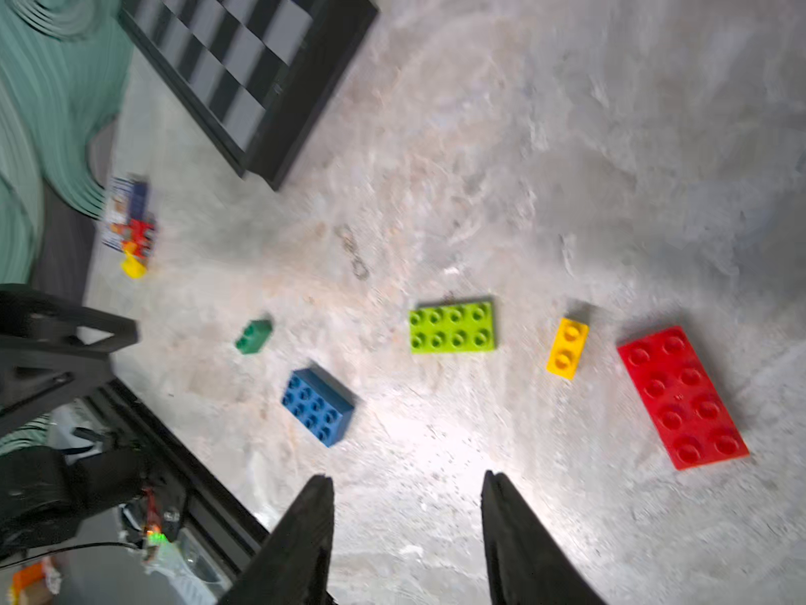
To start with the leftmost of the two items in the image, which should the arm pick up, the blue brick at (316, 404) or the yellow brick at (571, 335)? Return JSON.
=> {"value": "the blue brick"}
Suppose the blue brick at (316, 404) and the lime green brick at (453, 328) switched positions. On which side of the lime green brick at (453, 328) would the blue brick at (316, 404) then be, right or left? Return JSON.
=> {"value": "right"}
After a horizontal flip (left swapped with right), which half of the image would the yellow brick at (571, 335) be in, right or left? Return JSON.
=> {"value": "left"}
